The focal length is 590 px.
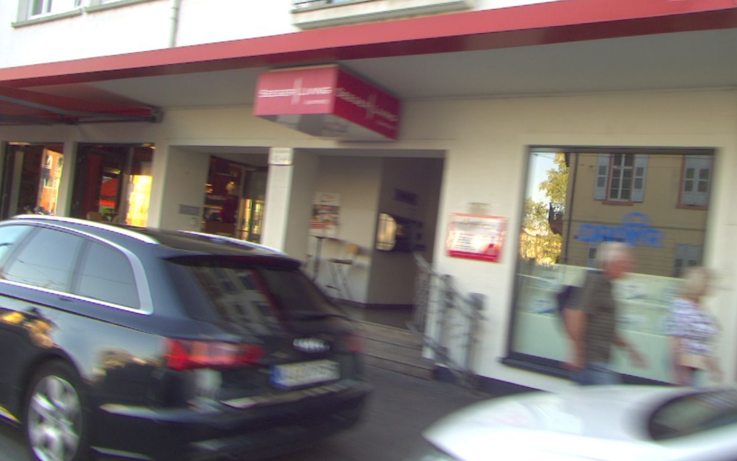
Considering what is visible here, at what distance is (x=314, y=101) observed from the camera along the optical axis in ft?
21.8

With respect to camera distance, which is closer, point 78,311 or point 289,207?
point 78,311

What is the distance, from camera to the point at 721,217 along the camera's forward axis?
17.1ft

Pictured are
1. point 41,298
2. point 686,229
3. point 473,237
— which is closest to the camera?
point 41,298

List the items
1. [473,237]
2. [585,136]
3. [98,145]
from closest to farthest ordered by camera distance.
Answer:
[585,136] → [473,237] → [98,145]

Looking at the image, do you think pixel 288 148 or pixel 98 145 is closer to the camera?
pixel 288 148

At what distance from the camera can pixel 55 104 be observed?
10.6 metres

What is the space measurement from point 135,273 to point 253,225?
8.62m

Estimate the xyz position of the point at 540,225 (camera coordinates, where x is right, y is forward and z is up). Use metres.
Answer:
(2.64, 8.78, 0.07)

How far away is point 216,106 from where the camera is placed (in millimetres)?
9767

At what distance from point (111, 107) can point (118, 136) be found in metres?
1.12

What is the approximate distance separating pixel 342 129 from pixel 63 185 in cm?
797

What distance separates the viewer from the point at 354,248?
10.2 m

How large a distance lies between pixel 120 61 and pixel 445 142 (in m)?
4.61

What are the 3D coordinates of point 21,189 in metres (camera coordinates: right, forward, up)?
(-9.30, 17.45, 1.02)

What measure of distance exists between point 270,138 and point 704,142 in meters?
6.00

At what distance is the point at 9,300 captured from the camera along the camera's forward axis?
396 cm

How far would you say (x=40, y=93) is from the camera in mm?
11059

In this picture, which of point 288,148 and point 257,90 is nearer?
point 257,90

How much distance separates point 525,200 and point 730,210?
6.91 feet

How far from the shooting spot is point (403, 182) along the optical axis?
1081 centimetres

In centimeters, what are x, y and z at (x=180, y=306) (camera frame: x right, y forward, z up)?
(-101, 334, -40)

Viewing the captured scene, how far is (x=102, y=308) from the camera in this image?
3.51m
